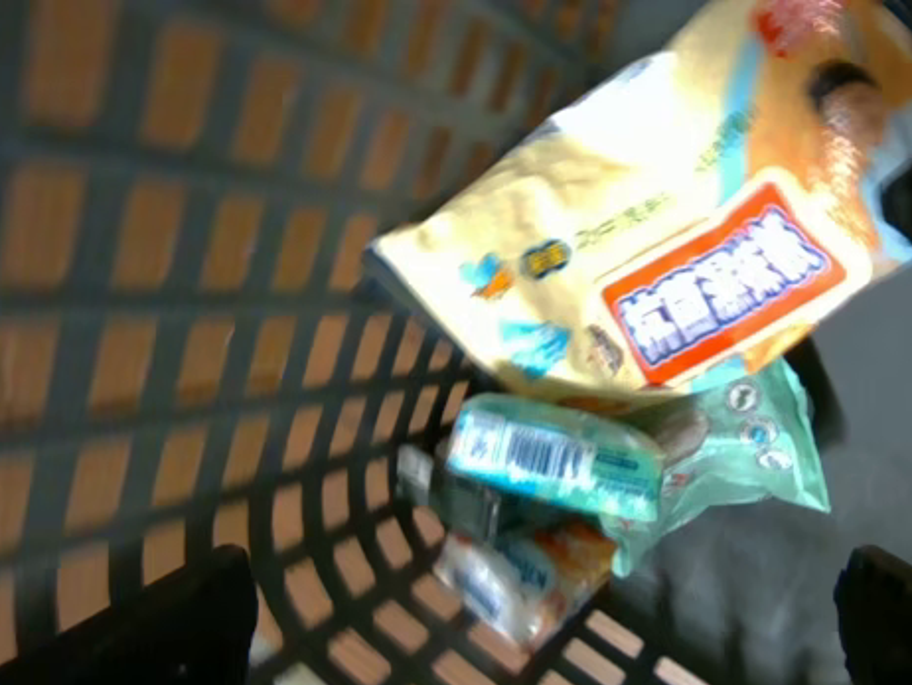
Suppose the chip bag at x=735, y=186 and a cup placed at the exact middle of the image trade positions. Which way does the chip bag at x=735, y=186 travel, left or right?

left

Which way should the pale green wipes packet at x=729, y=433 slide to reach the nearer side edge of the photo, left or right?

right

If the hand sits mid-frame, which side of it, left or right, has more room to spare because of the pale green wipes packet at x=729, y=433?

left

